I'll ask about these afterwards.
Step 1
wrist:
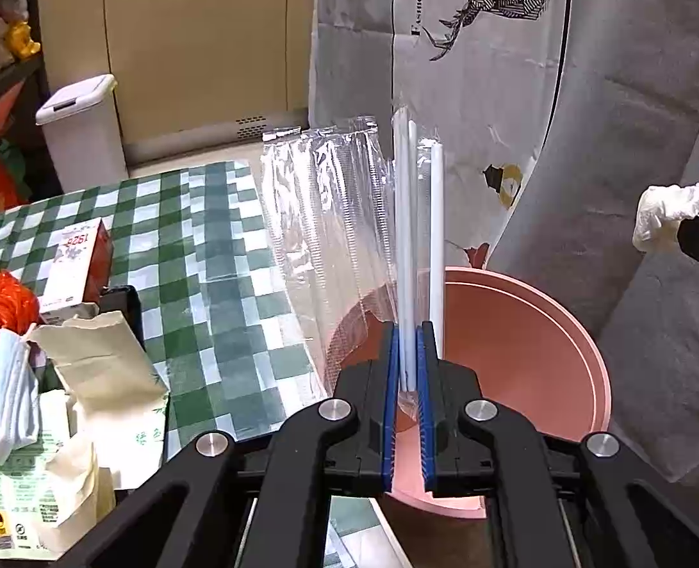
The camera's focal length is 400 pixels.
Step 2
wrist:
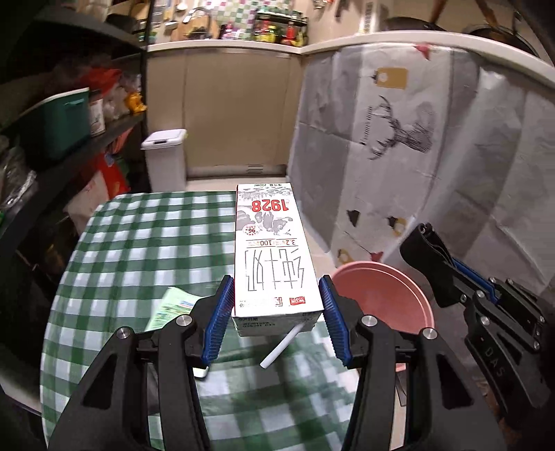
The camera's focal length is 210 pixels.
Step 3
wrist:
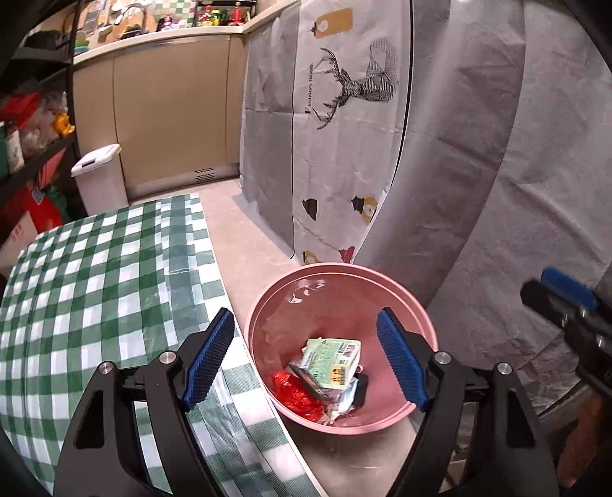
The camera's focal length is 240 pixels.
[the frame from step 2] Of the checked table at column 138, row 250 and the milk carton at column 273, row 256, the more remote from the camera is the checked table.
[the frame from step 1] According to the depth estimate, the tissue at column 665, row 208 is one hundred twenty-six millimetres from the camera.
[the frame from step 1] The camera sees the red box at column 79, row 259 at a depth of two hundred ninety-four millimetres.
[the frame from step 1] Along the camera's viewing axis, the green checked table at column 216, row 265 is three hundred forty-seven millimetres out.
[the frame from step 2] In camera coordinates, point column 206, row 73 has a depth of eight hundred forty-two millimetres.
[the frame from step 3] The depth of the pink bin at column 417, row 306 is three hundred eleven millimetres.
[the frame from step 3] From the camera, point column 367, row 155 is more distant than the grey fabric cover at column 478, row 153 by one hundred eighty millimetres.
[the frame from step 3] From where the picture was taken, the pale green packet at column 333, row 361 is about three hundred sixty-five millimetres away.
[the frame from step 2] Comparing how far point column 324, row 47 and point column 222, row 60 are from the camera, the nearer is point column 324, row 47.
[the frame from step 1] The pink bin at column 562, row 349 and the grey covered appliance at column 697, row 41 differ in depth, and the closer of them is the grey covered appliance.
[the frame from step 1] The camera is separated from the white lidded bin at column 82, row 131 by seven hundred thirty-nine millimetres.
